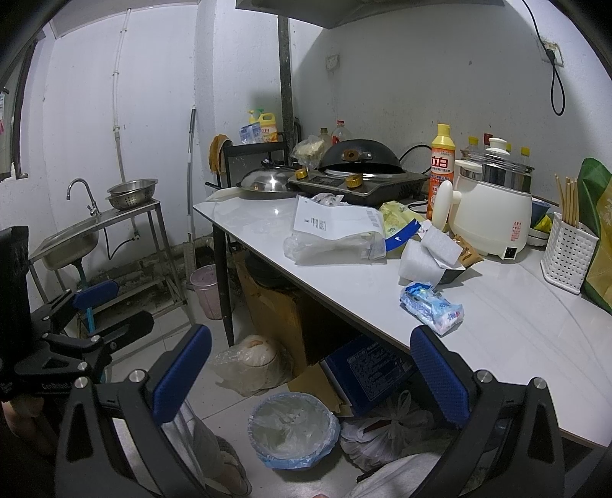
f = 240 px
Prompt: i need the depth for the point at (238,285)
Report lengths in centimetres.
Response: The depth is 142.9 cm.

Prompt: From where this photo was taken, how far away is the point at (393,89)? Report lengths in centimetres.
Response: It's roughly 72.0 cm from the lens.

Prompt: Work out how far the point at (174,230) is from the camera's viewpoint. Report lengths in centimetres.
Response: Around 148.1 cm.

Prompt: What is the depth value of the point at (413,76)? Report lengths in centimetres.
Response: It's roughly 62.8 cm from the lens.

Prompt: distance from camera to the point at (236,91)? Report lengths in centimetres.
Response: It's about 105.0 cm away.

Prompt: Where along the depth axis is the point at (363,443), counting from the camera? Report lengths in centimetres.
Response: Estimated at 45.8 cm.

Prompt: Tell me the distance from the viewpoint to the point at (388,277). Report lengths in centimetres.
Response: About 32.4 cm.

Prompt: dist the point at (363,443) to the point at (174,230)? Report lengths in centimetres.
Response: It comes to 165.6 cm.

